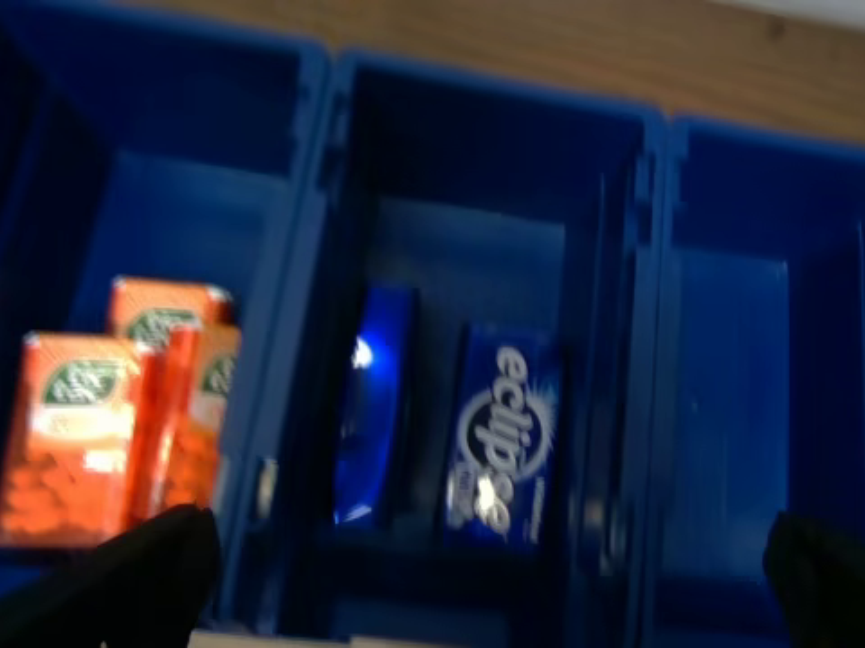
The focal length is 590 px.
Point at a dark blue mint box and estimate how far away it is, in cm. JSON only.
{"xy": [503, 440], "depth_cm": 20.4}
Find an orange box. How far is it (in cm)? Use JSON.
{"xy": [87, 371], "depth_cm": 18.4}
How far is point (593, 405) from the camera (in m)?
0.184
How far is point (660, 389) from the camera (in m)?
0.160
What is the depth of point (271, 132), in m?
0.204
